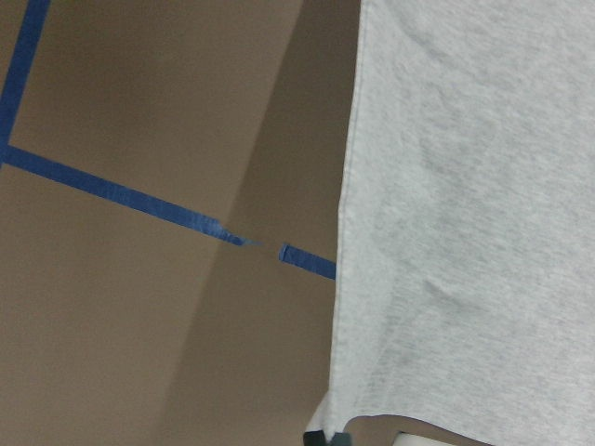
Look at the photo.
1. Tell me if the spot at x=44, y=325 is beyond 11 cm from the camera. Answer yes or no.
Yes
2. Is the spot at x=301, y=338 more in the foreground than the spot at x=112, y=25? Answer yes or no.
No
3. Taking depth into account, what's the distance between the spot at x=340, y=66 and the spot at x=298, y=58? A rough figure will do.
2 cm
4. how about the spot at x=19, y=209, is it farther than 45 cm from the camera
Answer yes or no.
No
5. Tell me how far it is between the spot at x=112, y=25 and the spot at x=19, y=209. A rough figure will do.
11 cm
